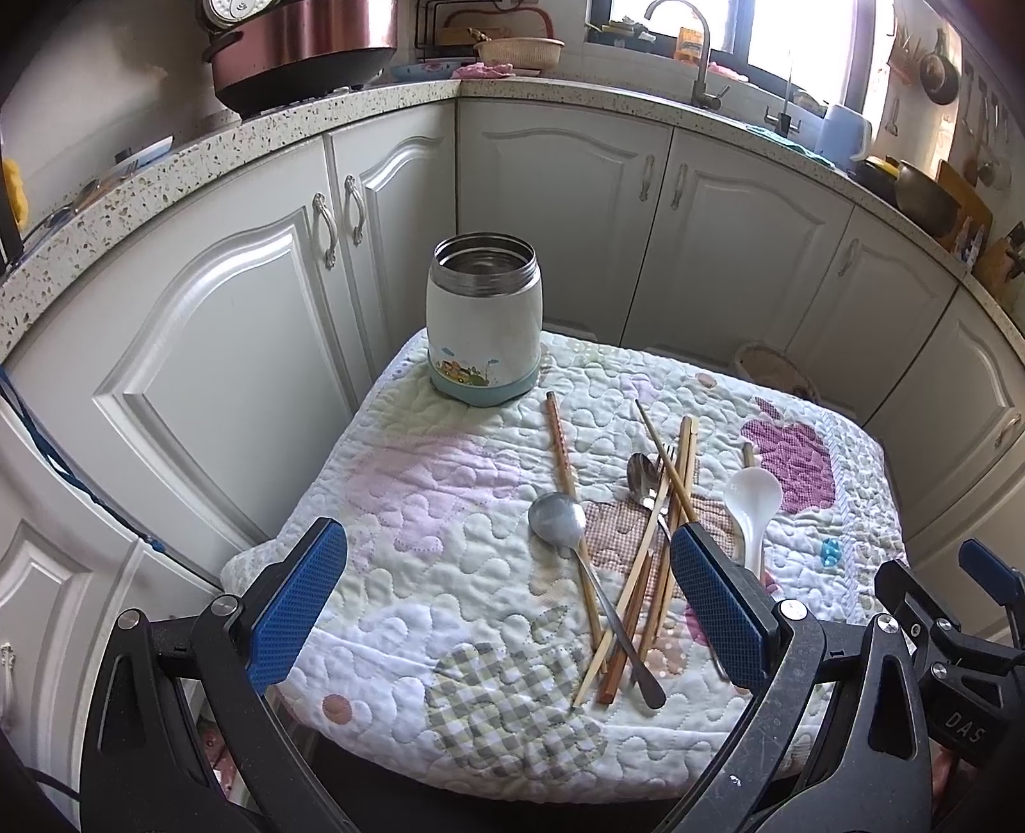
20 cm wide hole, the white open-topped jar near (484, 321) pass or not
yes
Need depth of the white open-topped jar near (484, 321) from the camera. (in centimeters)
28.9 cm
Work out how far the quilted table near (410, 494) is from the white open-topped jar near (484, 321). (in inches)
5.6 in
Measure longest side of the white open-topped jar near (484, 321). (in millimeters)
154 mm
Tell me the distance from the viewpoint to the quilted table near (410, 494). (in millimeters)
293 mm
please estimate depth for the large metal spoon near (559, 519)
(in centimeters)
28.0 cm
